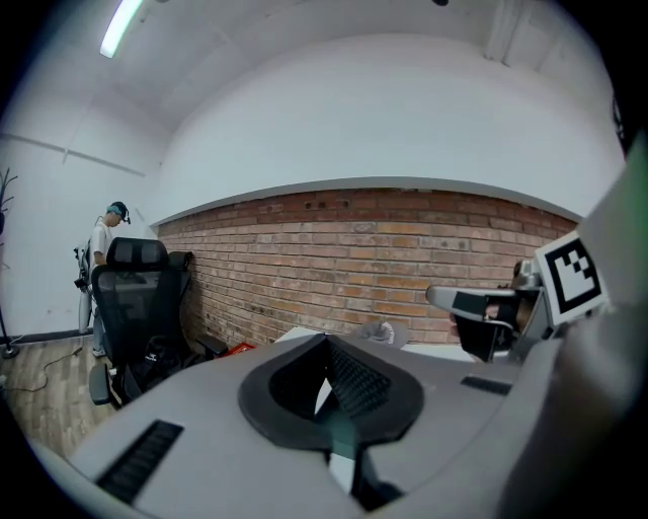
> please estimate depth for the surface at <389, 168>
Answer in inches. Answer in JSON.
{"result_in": 19.9}
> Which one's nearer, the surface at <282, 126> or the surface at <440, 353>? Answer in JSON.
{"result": "surface at <440, 353>"}
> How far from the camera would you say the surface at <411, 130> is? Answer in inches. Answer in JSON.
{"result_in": 18.5}
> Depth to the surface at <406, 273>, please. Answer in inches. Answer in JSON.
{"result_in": 24.0}
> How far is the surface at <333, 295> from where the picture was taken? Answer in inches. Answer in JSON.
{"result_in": 27.8}
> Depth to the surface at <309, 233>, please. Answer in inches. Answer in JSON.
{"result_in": 29.7}
